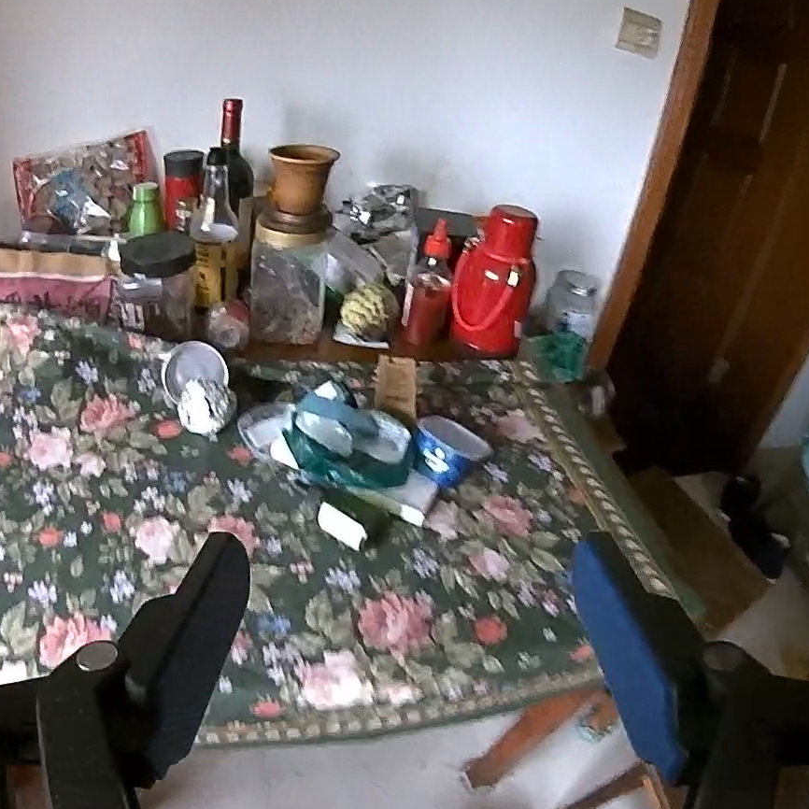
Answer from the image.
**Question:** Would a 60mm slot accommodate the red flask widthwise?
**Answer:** No

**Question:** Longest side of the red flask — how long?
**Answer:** 191mm

